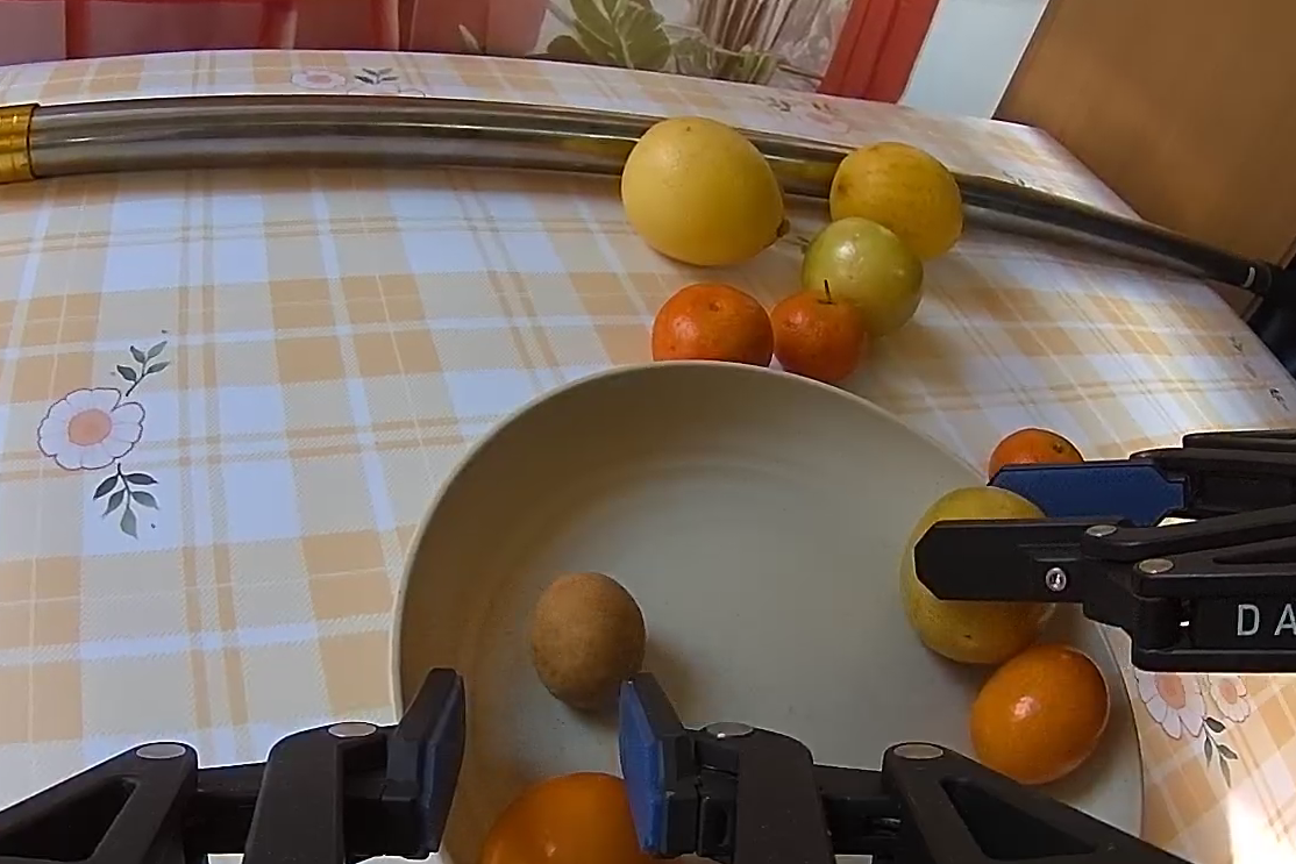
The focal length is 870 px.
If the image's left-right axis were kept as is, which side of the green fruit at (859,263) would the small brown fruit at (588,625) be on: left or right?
left
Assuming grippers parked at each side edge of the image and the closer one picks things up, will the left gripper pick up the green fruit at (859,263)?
no
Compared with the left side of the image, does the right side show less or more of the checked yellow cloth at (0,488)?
less
